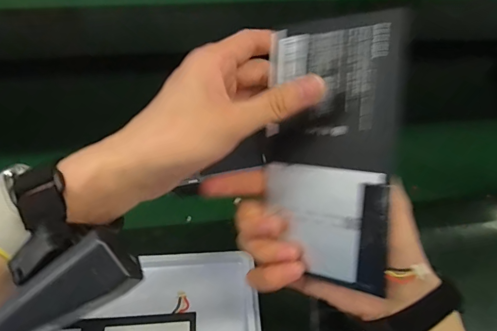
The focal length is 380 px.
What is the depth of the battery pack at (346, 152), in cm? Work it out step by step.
Edge pixels: (344, 16), (320, 279)
Real size: about 17.6 cm
Size in pixels = sqrt((344 - 320)^2 + (279 - 16)^2) = 264 px
Depth = focal length * real size / size in pixels = 380 * 17.6 / 264 = 25.3 cm
